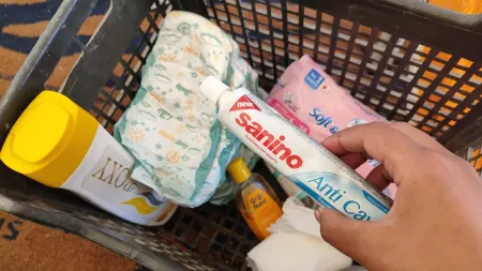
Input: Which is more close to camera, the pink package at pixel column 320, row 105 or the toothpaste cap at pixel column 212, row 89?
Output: The toothpaste cap
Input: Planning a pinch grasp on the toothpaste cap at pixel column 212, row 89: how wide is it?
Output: ~1.5 cm
